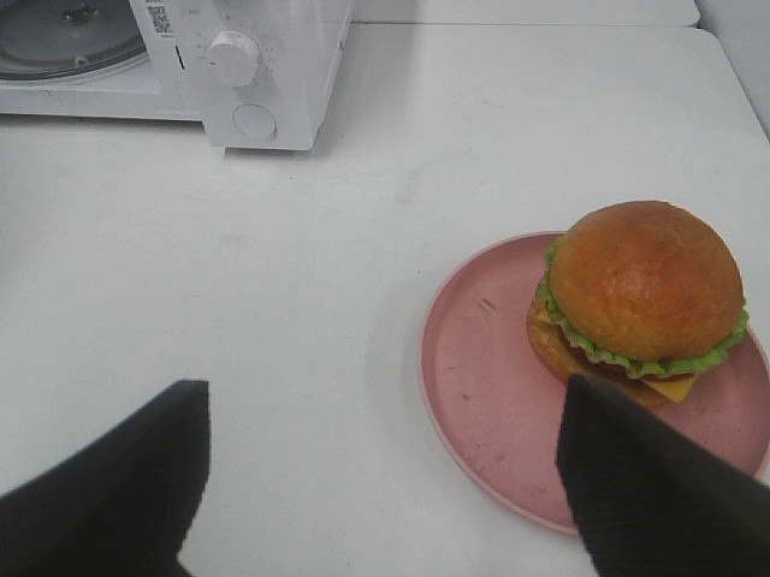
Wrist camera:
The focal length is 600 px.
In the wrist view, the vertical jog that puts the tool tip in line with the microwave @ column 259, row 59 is 5.5 cm up.
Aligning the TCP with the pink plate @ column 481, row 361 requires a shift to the right.
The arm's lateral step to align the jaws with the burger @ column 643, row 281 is 13.9 cm to the right.
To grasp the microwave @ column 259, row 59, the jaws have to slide left.
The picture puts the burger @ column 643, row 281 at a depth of 31.6 cm.
